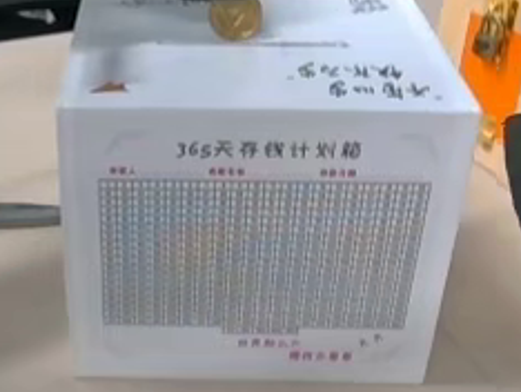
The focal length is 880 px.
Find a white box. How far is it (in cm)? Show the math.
Position in the image: (266, 188)
Edge pixels: (60, 186), (463, 189)
Size in pixels = sqrt((463 - 60)**2 + (189 - 186)**2) = 403 px
True size ~ 16.0 cm
Depth = focal length * true size / size in pixels = 880 * 16.0 / 403 = 34.9 cm
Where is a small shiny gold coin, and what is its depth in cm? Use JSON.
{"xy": [237, 16], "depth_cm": 39.1}
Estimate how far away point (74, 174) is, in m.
0.358
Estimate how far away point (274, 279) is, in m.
0.369
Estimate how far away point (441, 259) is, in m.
0.362
